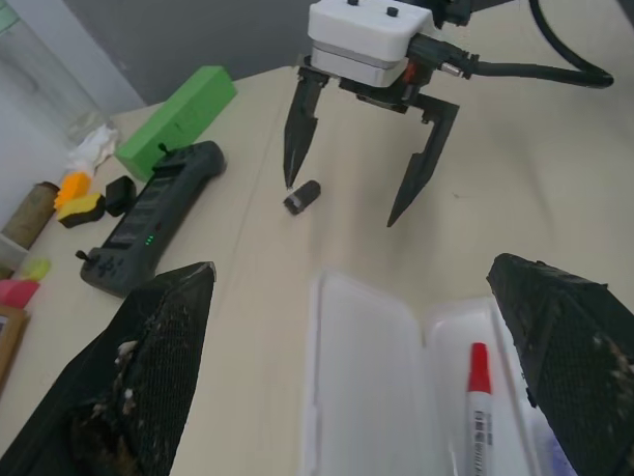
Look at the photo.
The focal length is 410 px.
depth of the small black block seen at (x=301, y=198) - 41 centimeters
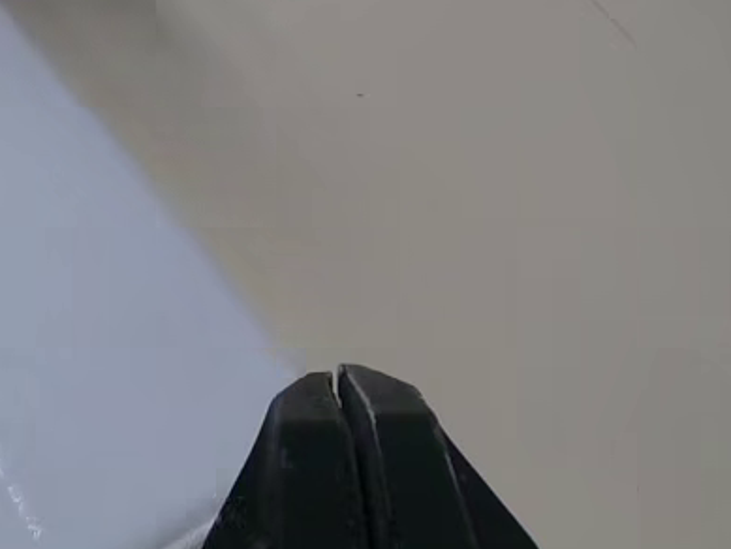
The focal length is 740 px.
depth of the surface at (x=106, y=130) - 24 centimeters
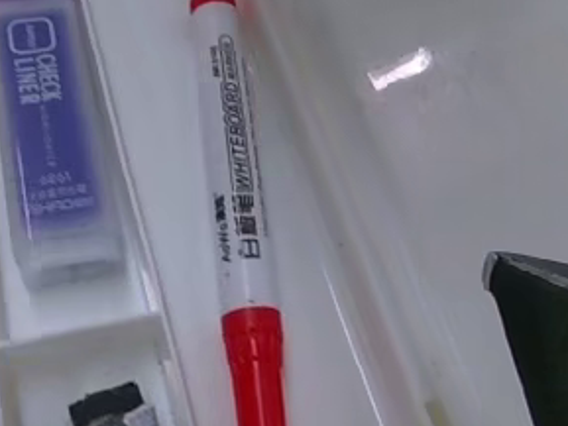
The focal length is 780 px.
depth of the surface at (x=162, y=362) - 17 centimeters
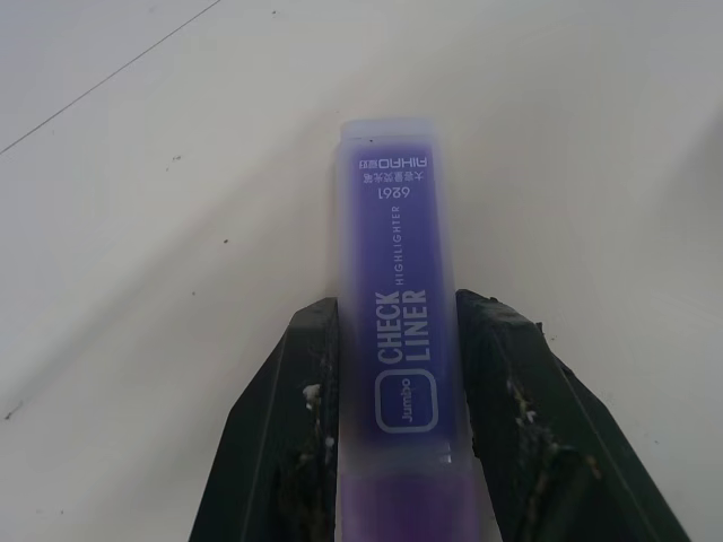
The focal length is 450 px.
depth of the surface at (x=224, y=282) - 11 centimeters
